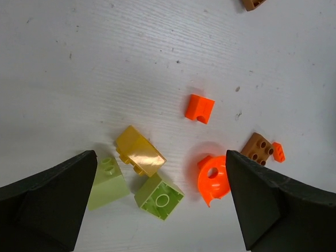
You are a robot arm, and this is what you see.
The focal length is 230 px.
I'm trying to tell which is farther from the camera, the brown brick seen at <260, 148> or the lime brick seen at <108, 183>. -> The brown brick.
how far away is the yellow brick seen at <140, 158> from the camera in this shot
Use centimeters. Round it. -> 17 centimeters.
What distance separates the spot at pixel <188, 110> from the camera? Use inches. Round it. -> 8 inches.
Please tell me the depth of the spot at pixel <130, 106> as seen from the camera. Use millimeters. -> 188 millimeters.
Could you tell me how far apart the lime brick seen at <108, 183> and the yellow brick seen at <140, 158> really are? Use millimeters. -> 29 millimeters.
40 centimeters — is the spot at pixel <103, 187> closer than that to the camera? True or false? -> True.
